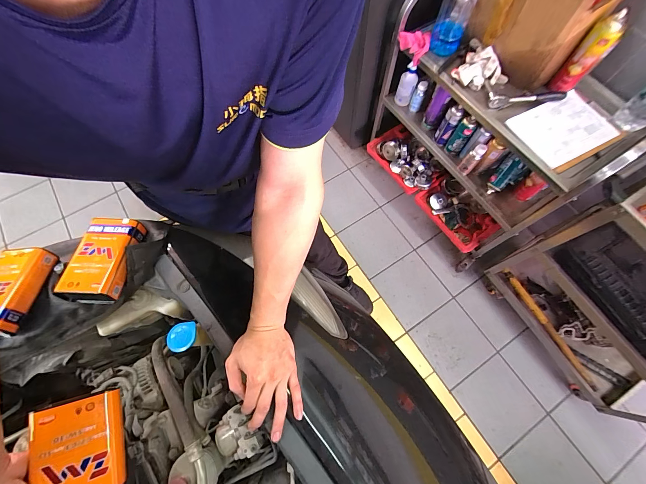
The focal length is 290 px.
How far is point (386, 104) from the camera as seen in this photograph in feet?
4.419

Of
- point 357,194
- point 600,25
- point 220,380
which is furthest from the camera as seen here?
point 357,194

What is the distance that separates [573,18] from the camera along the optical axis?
0.767 metres

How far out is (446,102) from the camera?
114.1 centimetres

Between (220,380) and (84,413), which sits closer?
(84,413)

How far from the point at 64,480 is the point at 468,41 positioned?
1.529 meters

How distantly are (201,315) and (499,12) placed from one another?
119.4 centimetres

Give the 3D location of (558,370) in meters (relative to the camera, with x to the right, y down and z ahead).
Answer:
(1.061, 0.577, 1.300)

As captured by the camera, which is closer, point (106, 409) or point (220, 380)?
point (106, 409)

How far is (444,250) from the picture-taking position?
1.558 metres

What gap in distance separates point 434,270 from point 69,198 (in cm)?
208.3

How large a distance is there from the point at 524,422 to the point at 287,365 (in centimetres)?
137.2

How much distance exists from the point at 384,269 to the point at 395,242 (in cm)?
16.8

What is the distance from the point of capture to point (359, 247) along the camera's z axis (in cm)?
156.6

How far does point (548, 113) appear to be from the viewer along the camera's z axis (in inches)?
37.70

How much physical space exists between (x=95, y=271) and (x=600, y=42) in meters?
1.451

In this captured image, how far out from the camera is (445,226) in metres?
1.379

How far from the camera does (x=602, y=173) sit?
78.0 cm

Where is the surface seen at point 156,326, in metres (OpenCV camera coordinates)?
(-0.549, 0.277, 0.952)

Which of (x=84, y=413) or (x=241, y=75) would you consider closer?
(x=241, y=75)

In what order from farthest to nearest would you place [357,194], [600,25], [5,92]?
1. [357,194]
2. [600,25]
3. [5,92]

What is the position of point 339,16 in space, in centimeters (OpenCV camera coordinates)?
(1.3, -18.0, 23.0)

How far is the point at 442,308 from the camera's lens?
1.461 m
